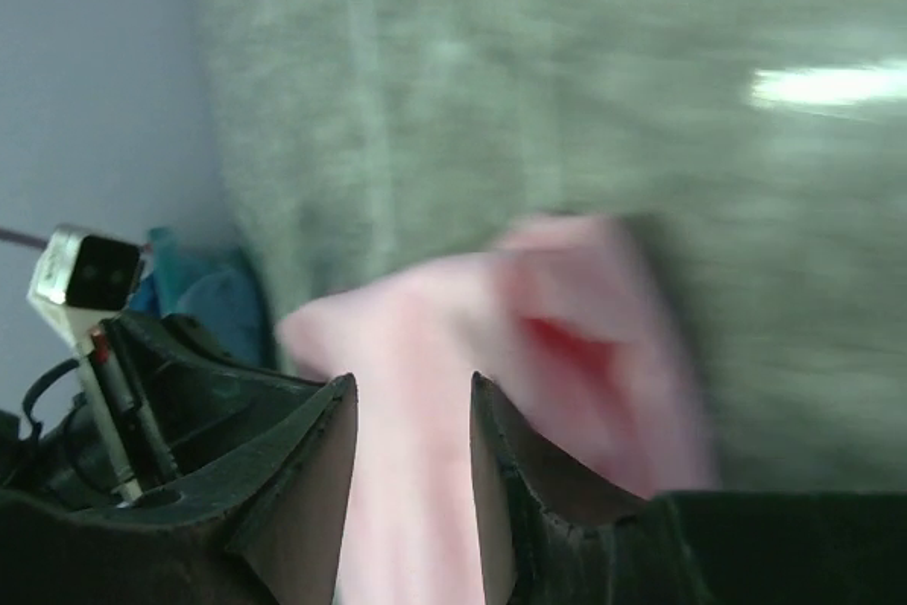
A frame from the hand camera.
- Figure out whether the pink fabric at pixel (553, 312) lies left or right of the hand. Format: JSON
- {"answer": "right"}
